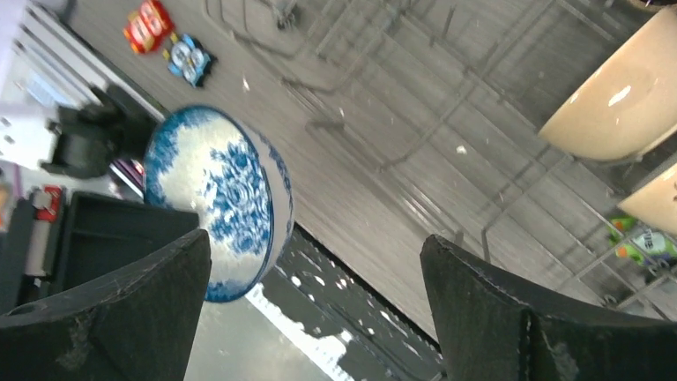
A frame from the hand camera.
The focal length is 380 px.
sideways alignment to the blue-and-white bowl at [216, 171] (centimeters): left by 7
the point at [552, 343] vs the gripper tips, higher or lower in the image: lower
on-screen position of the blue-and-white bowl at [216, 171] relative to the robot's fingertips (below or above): above
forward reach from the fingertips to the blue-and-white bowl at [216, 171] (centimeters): 10
